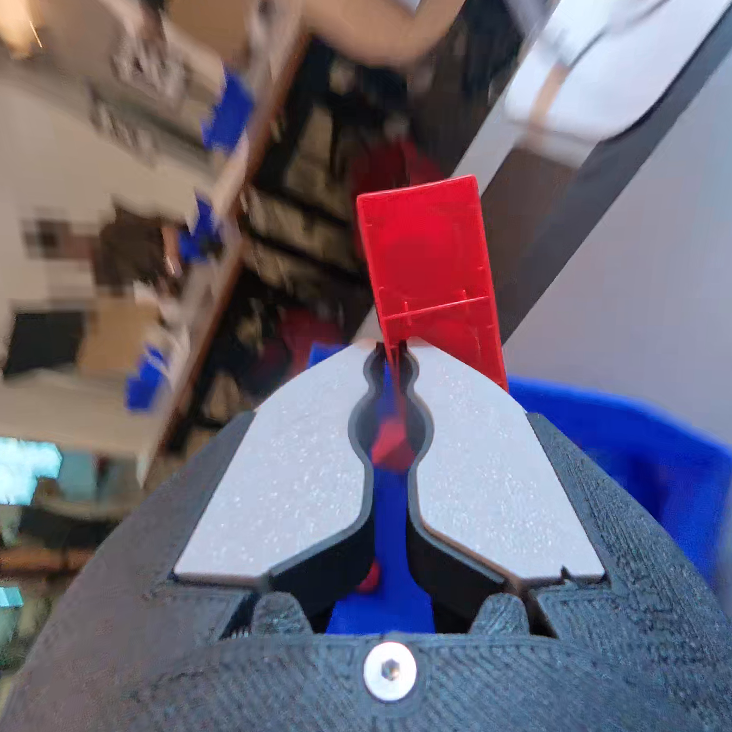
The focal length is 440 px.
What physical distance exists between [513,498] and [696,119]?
1.016 feet

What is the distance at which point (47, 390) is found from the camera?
15.596 ft

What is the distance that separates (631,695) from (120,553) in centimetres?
7.1

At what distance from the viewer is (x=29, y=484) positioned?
188.79 inches

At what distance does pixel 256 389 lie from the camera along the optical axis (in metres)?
2.104

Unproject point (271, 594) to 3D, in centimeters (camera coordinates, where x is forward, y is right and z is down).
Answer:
(6.1, -1.3, 3.2)

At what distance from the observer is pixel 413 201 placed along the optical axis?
0.373 ft

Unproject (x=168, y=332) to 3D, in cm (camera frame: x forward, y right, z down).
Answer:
(220.9, -95.0, -16.1)

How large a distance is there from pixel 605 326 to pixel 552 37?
0.259m

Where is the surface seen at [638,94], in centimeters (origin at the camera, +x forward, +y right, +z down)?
(29.2, 18.9, -18.6)

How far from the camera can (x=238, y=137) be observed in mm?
1558

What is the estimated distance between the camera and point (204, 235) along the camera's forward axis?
1.676 m

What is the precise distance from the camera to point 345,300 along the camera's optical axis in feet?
7.123

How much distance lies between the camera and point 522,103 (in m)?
0.389

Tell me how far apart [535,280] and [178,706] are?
339mm

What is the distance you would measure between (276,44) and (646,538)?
1.707m

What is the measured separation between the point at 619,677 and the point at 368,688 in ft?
0.093

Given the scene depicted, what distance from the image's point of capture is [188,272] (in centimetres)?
213.2
